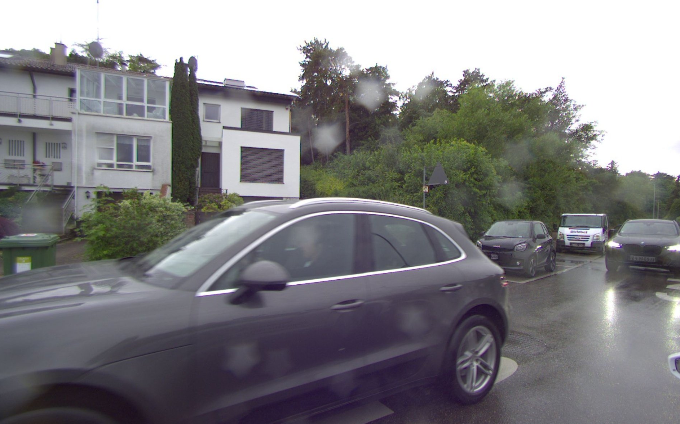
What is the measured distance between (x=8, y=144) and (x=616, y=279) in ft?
83.6

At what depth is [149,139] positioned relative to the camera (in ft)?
55.8

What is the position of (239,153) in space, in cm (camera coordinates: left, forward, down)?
(521, 1852, -293)

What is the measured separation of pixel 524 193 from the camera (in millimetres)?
20862

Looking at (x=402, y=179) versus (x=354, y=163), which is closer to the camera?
(x=402, y=179)

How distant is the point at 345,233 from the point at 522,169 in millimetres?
22301

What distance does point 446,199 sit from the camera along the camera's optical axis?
13646 mm

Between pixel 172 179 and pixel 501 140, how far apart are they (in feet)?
66.4

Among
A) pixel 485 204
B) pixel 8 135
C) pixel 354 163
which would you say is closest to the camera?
pixel 485 204

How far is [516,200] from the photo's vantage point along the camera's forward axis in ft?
60.6

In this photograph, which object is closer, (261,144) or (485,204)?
(485,204)

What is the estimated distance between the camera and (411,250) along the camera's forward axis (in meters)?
2.68

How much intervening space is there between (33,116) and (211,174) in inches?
326

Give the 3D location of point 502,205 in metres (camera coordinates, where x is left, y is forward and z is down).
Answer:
(-7.56, 16.53, -0.28)

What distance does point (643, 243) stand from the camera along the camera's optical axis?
10712mm

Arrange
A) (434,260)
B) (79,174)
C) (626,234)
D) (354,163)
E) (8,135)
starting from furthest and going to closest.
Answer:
(354,163) → (8,135) → (79,174) → (626,234) → (434,260)

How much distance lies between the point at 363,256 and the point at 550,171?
22395 millimetres

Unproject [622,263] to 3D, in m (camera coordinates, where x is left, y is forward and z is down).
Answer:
(-9.87, 12.32, 1.73)

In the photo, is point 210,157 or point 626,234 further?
point 210,157

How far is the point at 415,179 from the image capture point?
580 inches

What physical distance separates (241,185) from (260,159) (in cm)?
169

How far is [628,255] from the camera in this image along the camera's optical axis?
1089 centimetres

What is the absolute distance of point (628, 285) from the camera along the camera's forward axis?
1082cm
